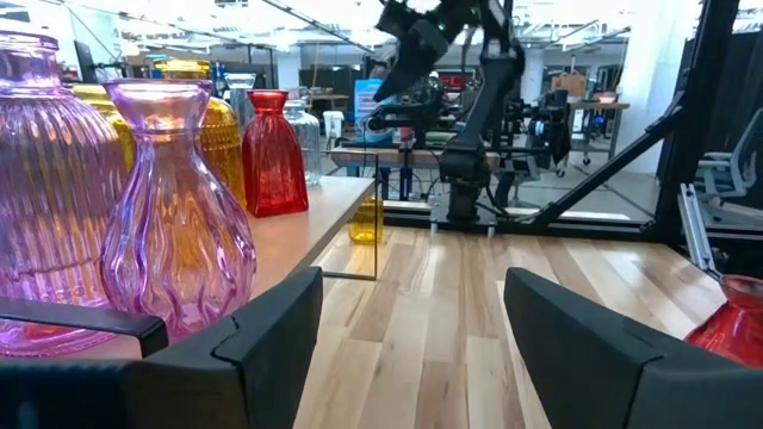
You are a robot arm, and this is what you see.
If the gripper always grabs whichever remaining object is closest to the camera, would it grab the pink faceted vase at pixel (179,262) later than the yellow vase at pixel (221,138)? Return JSON.
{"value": "no"}
Suppose scene points in front of the lens get negative z values. Which object's z is the minimum of the two, the pink faceted vase at pixel (179,262) or the yellow vase at pixel (221,138)? Return JSON.
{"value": "the yellow vase"}
